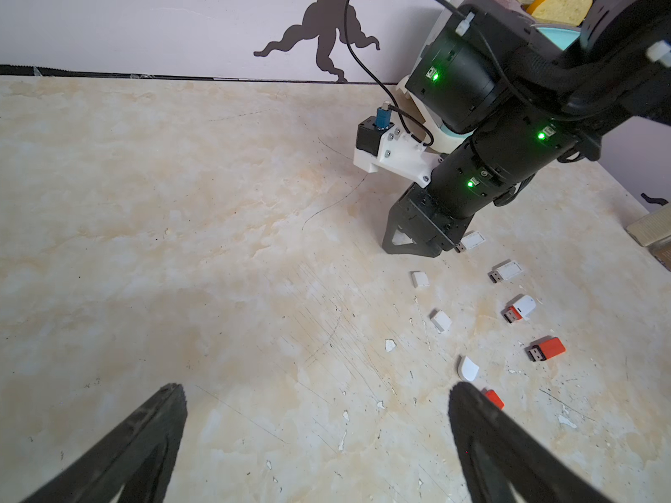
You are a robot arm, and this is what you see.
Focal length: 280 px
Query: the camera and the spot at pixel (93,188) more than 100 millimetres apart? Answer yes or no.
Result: yes
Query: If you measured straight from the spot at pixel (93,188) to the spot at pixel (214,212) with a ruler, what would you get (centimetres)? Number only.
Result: 13.0
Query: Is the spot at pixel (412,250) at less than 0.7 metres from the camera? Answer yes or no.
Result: yes
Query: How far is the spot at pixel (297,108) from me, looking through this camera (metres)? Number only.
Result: 0.456
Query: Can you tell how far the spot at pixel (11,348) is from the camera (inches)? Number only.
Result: 8.1
